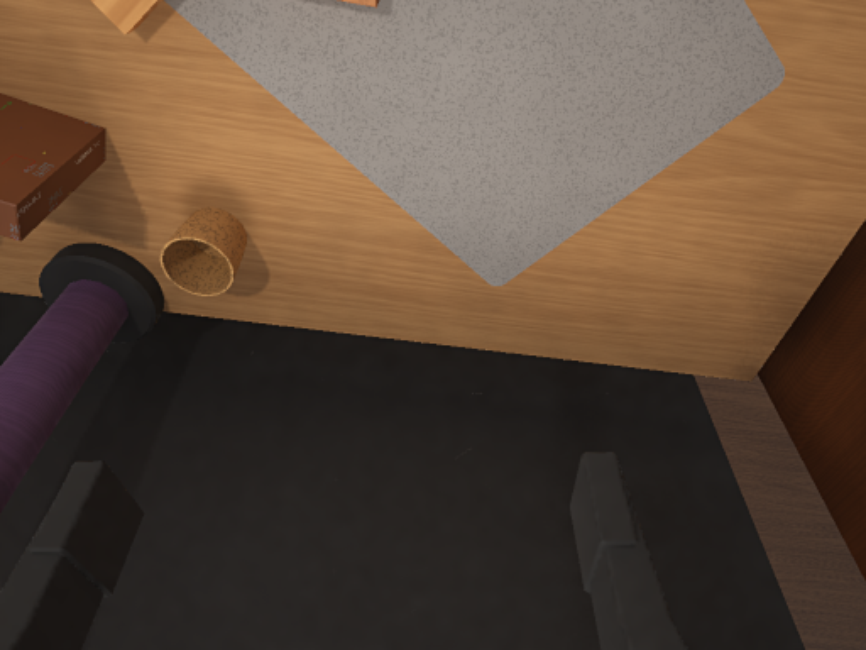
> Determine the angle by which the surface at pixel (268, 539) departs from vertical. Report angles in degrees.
Roughly 0°.
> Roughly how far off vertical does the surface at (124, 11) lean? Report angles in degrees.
Roughly 90°.
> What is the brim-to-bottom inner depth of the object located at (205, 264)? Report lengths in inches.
Roughly 1.7 inches.
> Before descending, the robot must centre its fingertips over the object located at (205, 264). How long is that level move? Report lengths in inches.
Roughly 8.4 inches.
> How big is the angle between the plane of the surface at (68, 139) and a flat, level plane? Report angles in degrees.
Roughly 90°.
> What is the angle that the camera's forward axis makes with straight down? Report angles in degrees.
Roughly 41°.
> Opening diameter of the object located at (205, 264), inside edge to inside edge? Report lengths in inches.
Roughly 1.9 inches.
